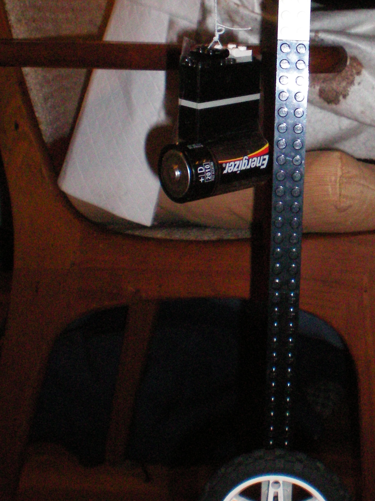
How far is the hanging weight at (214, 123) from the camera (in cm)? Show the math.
Endpoints: (201, 44), (201, 198)
Real size ~ 8.7 cm
Size in pixels = 198 - 44 = 154 px
Focal length ~ 970 px
Depth = focal length * real size / size in pixels = 970 * 8.7 / 154 = 54.8 cm
